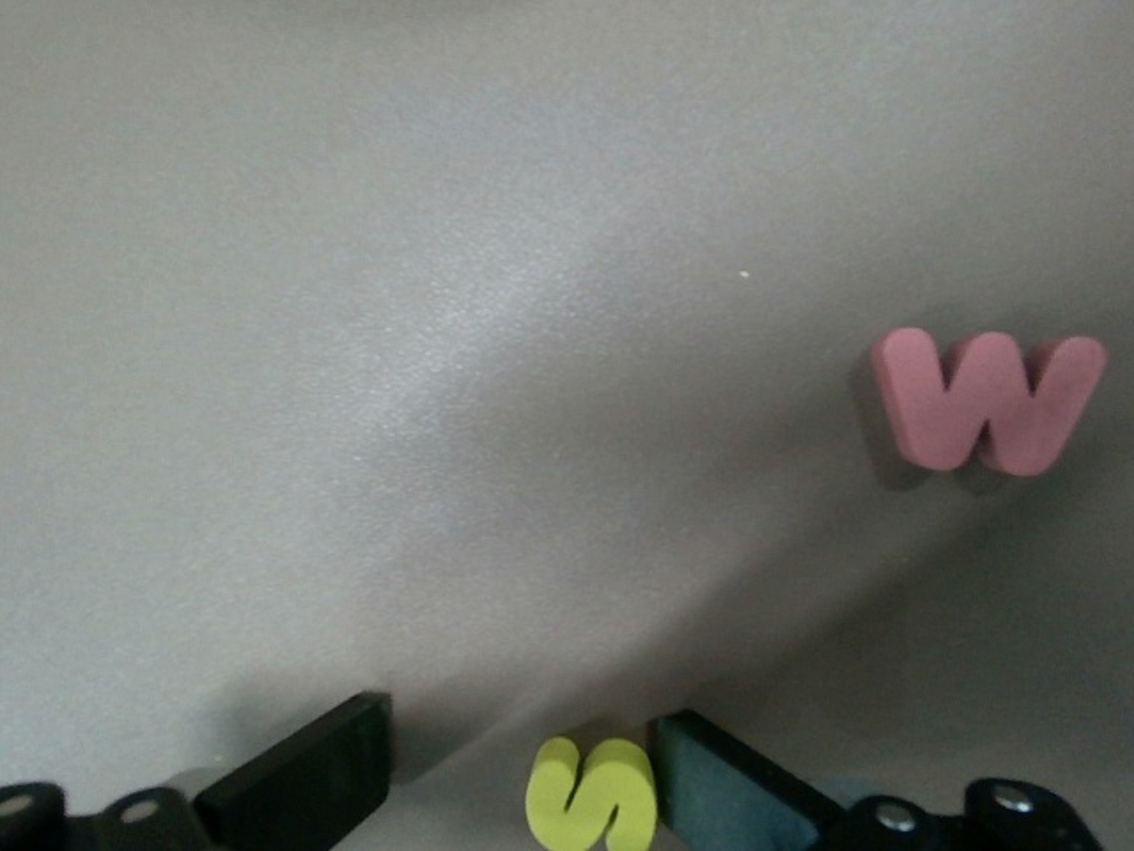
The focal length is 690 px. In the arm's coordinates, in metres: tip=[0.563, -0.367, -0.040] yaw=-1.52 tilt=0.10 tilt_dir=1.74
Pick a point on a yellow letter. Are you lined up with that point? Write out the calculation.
Yellow letter: pixel (569, 816)
Spot straight below the gripper: (529, 693)
Offset right in the image ~ 0.013 m
Offset up in the image ~ -0.005 m
Image right, in the arm's axes = (cos(yaw), sin(yaw)) = (cos(-1.52), sin(-1.52)) = (0.051, -0.999)
Image up, in the arm's axes = (-sin(yaw), cos(yaw)) = (0.999, 0.051)
Move = offset right * image right + offset up * image up = 0.013 * (0.051, -0.999) + (-0.005) * (0.999, 0.051) = (-0.004, -0.013) m
Target = tip + move = (0.563, -0.367) + (-0.004, -0.013) = (0.559, -0.380) m
Distance to move = sqrt((-0.004)**2 + (-0.013)**2) = 0.014 m
Lined up (within 0.02 m)? 0.014 < 0.02, so yes
